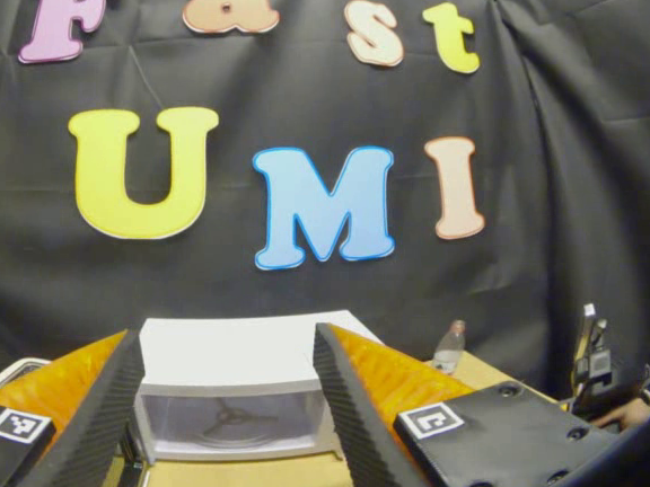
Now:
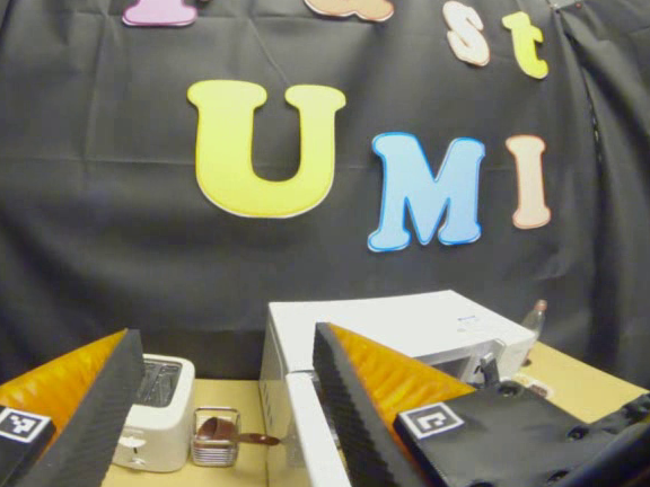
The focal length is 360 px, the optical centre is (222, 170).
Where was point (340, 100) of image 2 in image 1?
[212, 120]
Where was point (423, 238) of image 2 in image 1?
[321, 255]
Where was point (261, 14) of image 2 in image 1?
[142, 39]
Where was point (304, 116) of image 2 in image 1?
[174, 139]
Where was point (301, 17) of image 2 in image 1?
[181, 38]
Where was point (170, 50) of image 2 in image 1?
[58, 83]
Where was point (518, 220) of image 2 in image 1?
[442, 230]
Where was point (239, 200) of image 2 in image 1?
[116, 223]
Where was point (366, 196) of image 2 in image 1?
[250, 214]
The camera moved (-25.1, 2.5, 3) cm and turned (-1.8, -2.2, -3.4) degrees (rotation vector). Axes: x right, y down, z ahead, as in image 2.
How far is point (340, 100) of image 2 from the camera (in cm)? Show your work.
Same point in image 1: (212, 120)
Lens distortion: too large to triangulate
Estimated depth ≈ 80.8 cm
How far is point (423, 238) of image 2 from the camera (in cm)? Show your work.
Same point in image 1: (321, 255)
Lens distortion: too large to triangulate
Estimated depth ≈ 78.3 cm
